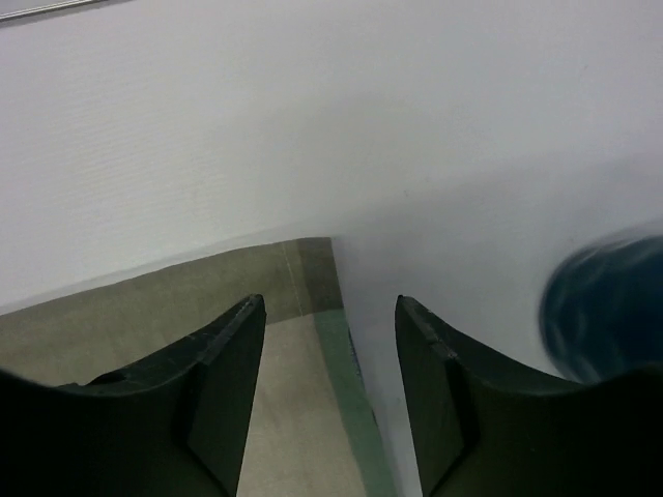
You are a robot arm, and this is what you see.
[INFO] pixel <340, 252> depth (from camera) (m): 0.21
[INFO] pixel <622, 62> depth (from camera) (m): 0.23
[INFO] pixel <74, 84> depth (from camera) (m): 0.21
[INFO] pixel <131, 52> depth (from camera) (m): 0.21
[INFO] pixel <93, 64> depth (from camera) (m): 0.21
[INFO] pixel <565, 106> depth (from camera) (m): 0.23
